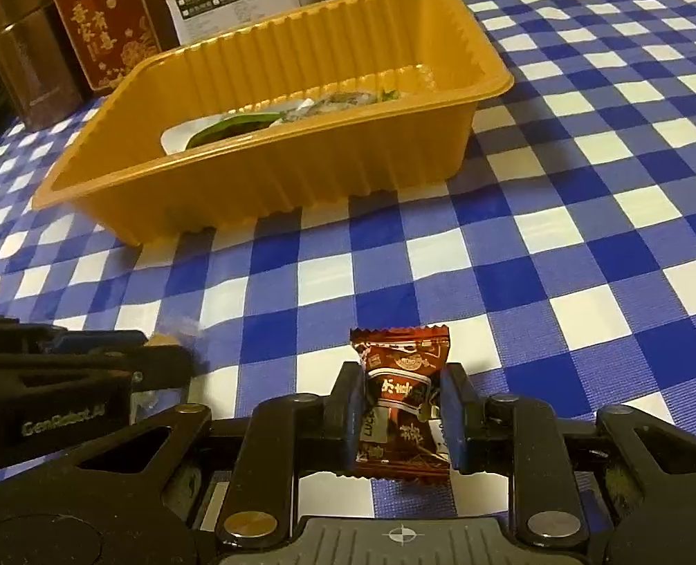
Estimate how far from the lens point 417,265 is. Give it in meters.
0.242 m
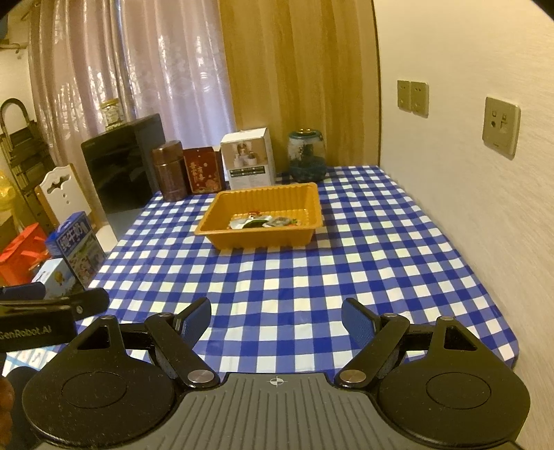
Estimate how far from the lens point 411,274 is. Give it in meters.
0.451 m
